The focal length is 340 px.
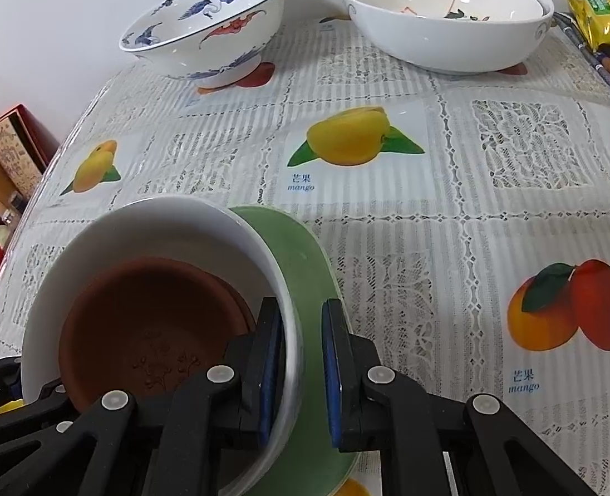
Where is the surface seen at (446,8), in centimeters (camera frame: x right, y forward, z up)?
(15.2, 27.5, 25.1)

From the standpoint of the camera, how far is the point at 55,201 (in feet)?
0.90

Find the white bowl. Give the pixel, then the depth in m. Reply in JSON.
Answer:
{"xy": [163, 215], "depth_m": 0.130}

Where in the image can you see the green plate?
(302,265)

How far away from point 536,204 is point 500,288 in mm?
62

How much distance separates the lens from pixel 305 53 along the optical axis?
303 millimetres

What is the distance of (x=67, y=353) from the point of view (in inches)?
3.93

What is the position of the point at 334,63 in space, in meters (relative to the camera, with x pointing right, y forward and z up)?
(0.027, 0.280, 0.168)

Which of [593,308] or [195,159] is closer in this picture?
[593,308]

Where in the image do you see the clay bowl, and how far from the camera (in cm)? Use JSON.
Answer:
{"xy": [146, 332], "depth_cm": 12.6}

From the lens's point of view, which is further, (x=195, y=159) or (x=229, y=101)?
(x=229, y=101)

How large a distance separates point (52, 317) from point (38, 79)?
0.58m

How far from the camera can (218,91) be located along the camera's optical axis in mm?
299

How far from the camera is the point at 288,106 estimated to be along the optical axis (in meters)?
0.26

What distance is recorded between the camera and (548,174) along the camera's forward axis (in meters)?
0.18

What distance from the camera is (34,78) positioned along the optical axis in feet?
1.37

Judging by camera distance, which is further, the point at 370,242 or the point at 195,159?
the point at 195,159

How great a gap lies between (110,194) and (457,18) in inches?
14.86

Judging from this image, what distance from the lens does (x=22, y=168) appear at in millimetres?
536

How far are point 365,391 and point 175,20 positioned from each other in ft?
1.34
